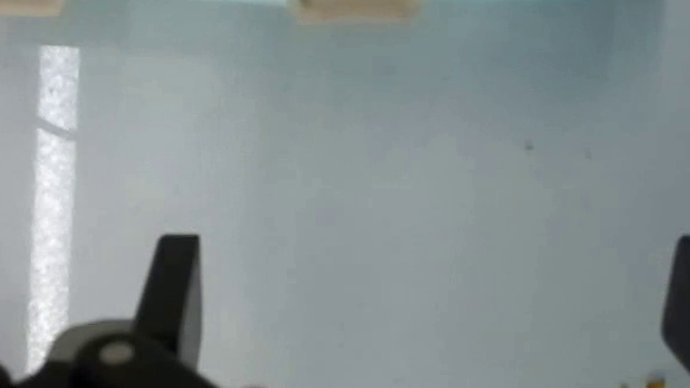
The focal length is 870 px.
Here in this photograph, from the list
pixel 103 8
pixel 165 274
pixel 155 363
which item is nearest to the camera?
pixel 155 363

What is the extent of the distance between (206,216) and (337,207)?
37 mm

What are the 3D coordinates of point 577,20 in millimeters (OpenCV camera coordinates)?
(65, -49, 251)

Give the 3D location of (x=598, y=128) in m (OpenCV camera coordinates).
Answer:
(0.071, -0.018, 0.253)

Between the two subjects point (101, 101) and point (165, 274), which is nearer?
point (165, 274)

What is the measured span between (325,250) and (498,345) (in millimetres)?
56

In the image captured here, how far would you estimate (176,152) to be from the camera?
0.789 feet

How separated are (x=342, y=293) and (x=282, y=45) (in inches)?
2.83

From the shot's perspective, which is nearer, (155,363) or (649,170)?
(155,363)

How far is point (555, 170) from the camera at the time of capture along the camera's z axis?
0.827ft

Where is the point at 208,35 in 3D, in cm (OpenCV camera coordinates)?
(-3.8, -4.4, 24.0)

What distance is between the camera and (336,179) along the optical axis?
9.67 inches

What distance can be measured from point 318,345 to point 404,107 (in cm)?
7.2

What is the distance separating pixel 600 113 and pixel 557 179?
0.022m

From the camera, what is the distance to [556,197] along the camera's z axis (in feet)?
0.828

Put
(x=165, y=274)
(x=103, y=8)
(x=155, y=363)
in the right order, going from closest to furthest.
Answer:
1. (x=155, y=363)
2. (x=165, y=274)
3. (x=103, y=8)

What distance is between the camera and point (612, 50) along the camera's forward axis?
0.828 feet

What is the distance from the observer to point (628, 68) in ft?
0.830

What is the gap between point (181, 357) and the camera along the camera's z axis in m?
0.127

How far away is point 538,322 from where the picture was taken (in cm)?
25.4

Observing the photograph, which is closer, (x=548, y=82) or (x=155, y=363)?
(x=155, y=363)

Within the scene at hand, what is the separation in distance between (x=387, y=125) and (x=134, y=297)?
0.086 meters

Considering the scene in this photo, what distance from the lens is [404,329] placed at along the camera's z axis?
25.0cm
